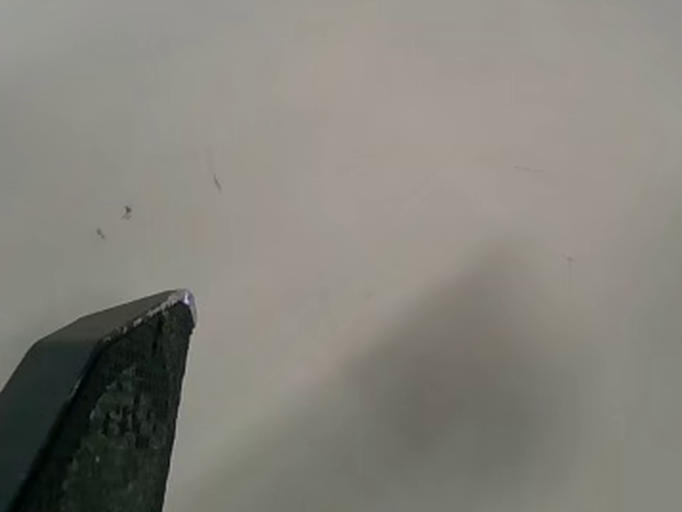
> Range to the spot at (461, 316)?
14.4 cm
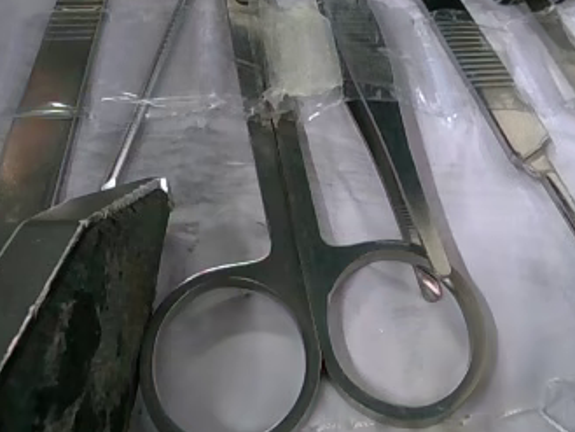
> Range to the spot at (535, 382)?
9.0 cm
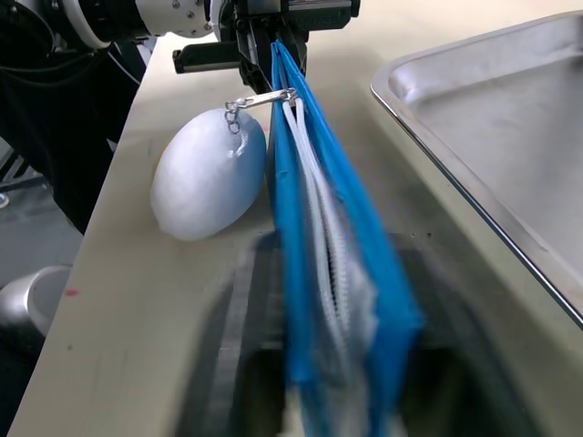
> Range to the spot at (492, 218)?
14.9 cm
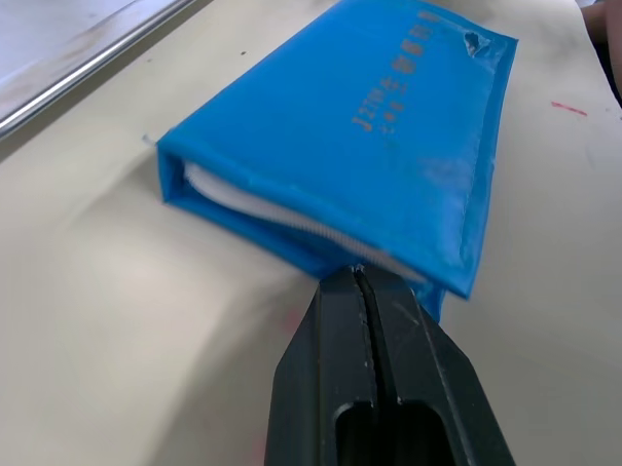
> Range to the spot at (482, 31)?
18.8 cm
